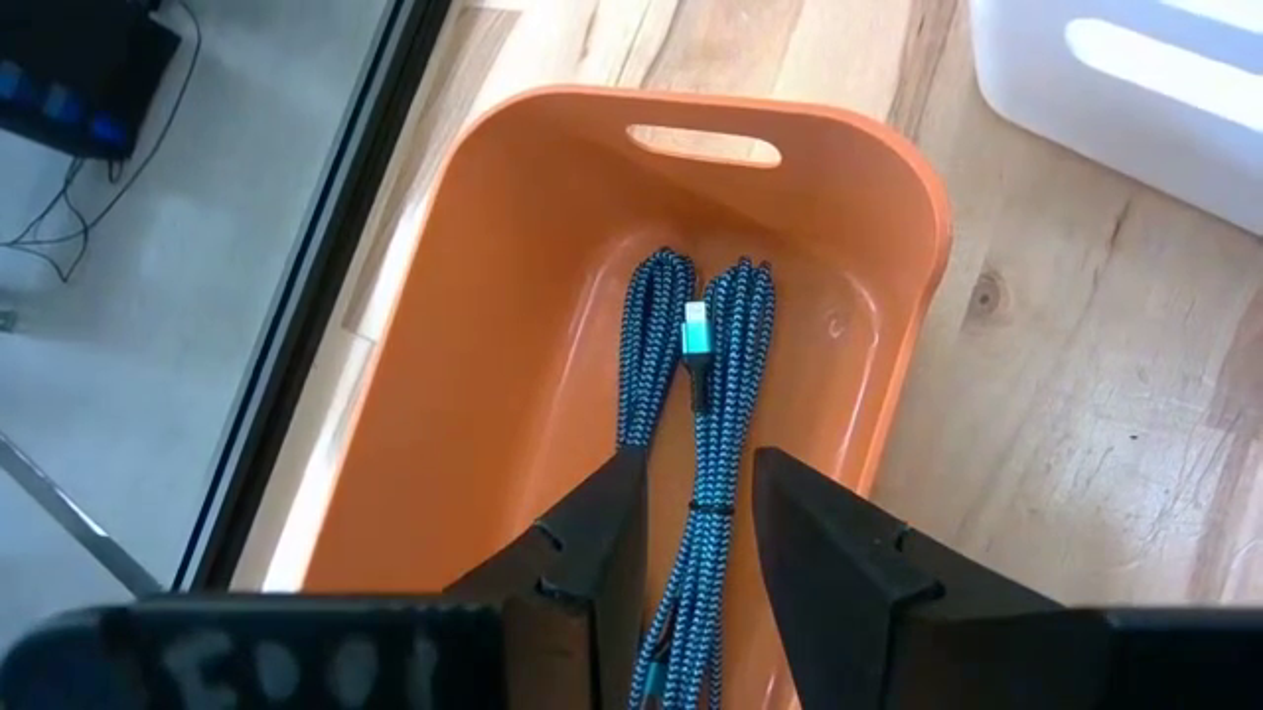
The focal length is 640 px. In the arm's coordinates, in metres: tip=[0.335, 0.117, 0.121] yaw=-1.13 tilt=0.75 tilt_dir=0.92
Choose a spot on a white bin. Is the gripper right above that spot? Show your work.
White bin: pixel (1125, 77)
Spot straight below the gripper: (807, 513)
Offset right in the picture ~ 0.094 m
Offset up in the picture ~ 0.099 m
Picture right, in the arm's axes = (cos(yaw), sin(yaw)) = (cos(-1.13), sin(-1.13)) = (0.427, -0.904)
Picture up, in the arm's axes = (-sin(yaw), cos(yaw)) = (0.904, 0.427)
Move = offset right * picture right + offset up * picture up = 0.094 * (0.427, -0.904) + 0.099 * (0.904, 0.427) = (0.130, -0.043) m
New position = tip + move = (0.335, 0.117) + (0.130, -0.043) = (0.465, 0.074) m
Distance to move = sqrt(0.130**2 + (-0.043)**2) = 0.137 m
Lined up (within 0.02 m)? 0.137 >= 0.02, so no
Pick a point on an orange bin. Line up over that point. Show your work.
Orange bin: pixel (484, 425)
Spot straight below the gripper: (807, 513)
Offset right in the picture ~ -0.108 m
Offset up in the picture ~ 0.033 m
Picture right, in the arm's axes = (cos(yaw), sin(yaw)) = (cos(-1.13), sin(-1.13)) = (0.427, -0.904)
Picture up, in the arm's axes = (-sin(yaw), cos(yaw)) = (0.904, 0.427)
Move = offset right * picture right + offset up * picture up = -0.108 * (0.427, -0.904) + 0.033 * (0.904, 0.427) = (-0.016, 0.112) m
New position = tip + move = (0.335, 0.117) + (-0.016, 0.112) = (0.319, 0.229) m
Distance to move = sqrt((-0.016)**2 + 0.112**2) = 0.113 m
Lined up before the move (within 0.02 m)? 0.113 >= 0.02, so no
